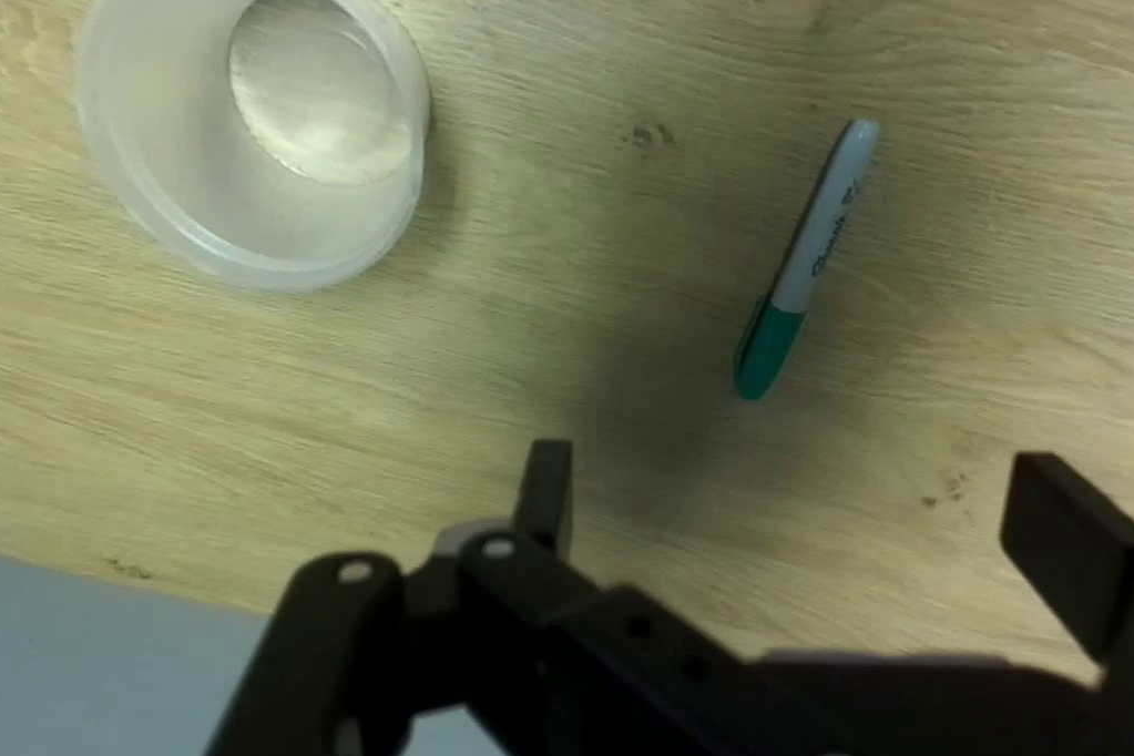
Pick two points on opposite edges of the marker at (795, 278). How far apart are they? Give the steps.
True size ≈ 13.9 cm
Endpoints: (741, 397), (867, 120)
Size in pixels = √((867 - 741)² + (397 - 120)²) = 304 px
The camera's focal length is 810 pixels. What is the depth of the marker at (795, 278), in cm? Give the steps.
Depth = focal length · true size / size in pixels = 810 · 13.9 / 304 = 37.0 cm
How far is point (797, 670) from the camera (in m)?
0.099
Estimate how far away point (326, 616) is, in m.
0.103
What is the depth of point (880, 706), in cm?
9.1
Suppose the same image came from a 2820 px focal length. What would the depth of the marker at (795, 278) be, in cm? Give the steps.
Depth = focal length · true size / size in pixels = 2820 · 13.9 / 304 = 128.9 cm
